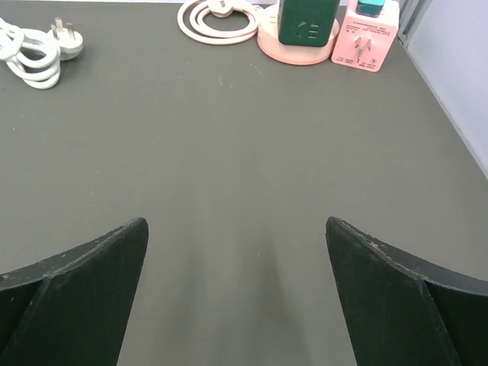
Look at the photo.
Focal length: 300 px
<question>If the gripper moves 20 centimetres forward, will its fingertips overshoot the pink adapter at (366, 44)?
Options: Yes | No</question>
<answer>No</answer>
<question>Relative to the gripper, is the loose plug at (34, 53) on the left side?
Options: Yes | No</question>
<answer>Yes</answer>
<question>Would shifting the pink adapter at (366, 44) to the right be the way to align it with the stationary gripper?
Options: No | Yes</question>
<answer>No</answer>
